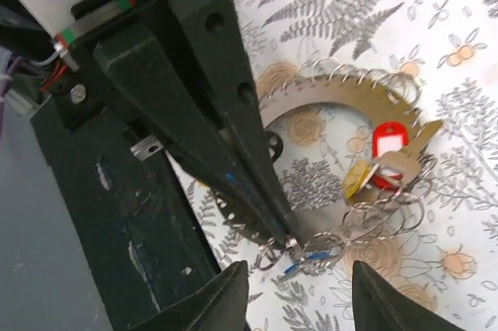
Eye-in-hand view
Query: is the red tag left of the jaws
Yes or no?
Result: no
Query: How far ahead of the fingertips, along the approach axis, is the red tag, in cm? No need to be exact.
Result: 12
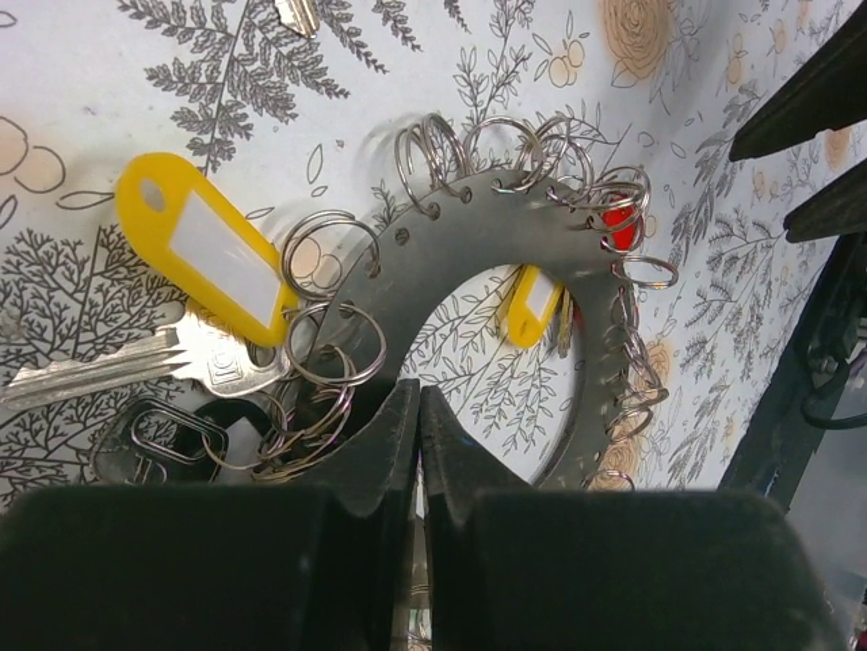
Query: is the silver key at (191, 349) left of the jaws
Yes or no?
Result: yes
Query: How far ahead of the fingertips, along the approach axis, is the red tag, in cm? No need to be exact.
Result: 7
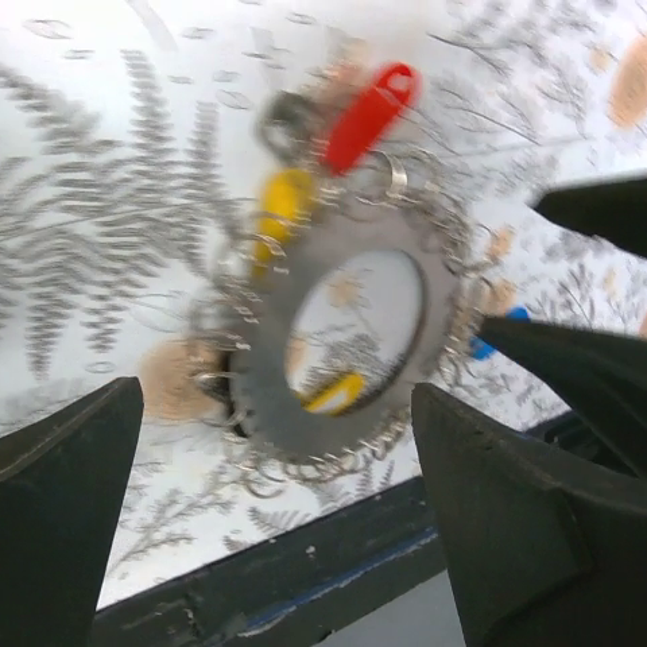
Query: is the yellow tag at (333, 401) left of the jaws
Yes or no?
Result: no
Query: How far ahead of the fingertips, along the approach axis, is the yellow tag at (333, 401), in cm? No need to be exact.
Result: 6
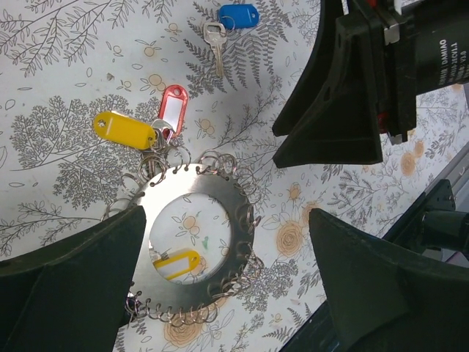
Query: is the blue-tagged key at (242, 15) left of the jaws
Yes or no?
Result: no
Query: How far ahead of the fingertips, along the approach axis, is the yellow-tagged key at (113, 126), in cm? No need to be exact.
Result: 10
